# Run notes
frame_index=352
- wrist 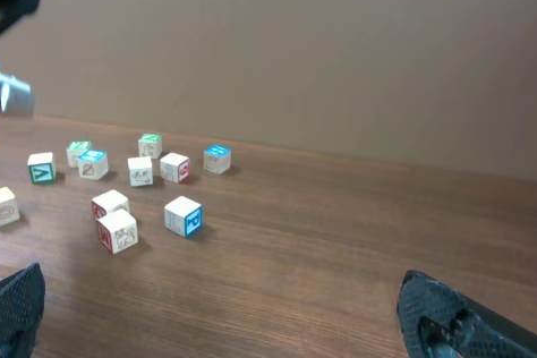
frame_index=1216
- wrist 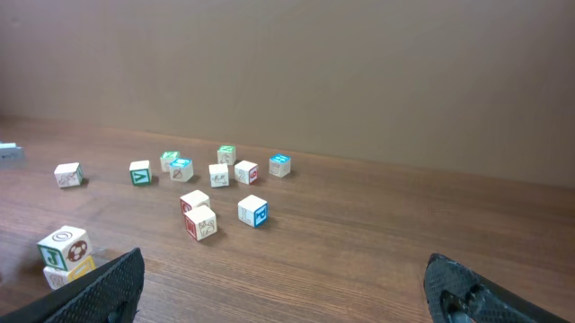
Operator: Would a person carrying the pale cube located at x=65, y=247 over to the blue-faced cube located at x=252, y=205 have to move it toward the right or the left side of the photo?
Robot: Right
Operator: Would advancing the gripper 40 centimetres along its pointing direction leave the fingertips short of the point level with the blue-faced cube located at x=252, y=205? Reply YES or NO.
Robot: NO
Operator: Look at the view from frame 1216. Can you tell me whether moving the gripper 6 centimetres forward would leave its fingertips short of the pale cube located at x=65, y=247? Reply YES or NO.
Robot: YES
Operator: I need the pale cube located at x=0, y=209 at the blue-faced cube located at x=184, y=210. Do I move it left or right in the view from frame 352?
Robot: Right
